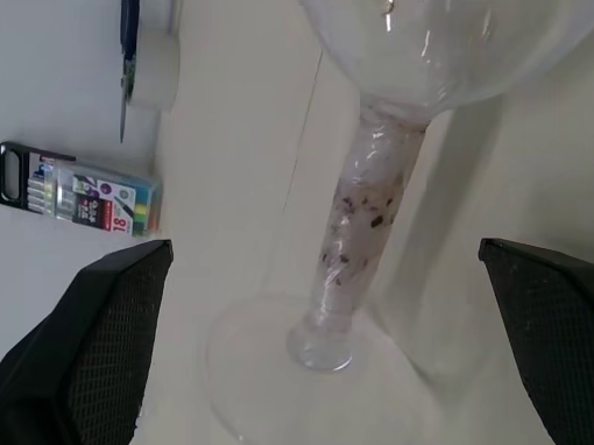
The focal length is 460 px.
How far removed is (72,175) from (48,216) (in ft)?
0.227

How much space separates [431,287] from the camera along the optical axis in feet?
0.478

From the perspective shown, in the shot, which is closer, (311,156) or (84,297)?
(84,297)

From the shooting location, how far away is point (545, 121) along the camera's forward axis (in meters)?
0.112

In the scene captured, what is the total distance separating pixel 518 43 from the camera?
3.28 inches

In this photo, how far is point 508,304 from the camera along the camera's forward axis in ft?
0.308

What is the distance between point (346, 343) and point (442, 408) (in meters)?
0.037

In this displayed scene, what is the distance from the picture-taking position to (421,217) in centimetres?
15.0

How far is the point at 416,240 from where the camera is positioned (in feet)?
0.498

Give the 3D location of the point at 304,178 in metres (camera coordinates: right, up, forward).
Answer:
(0.003, 0.021, 0.224)

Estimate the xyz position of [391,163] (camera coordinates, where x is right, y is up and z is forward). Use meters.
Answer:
(0.022, 0.014, 0.108)

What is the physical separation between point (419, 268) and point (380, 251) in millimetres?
36

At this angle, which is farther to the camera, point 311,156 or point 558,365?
point 311,156

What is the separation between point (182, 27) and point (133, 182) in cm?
17.7

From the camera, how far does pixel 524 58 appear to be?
0.280 feet

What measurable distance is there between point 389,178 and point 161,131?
1.599ft

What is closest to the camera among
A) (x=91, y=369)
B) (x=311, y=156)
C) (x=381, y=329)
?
(x=91, y=369)

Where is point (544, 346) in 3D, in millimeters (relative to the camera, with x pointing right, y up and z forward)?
(43, -22, 81)

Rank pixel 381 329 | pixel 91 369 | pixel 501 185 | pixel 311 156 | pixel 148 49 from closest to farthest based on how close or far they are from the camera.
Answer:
1. pixel 91 369
2. pixel 501 185
3. pixel 381 329
4. pixel 311 156
5. pixel 148 49

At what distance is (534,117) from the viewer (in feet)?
0.375

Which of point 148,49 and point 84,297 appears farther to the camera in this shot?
point 148,49

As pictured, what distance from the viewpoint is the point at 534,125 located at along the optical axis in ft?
0.375

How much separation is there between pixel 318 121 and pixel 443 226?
0.305 ft
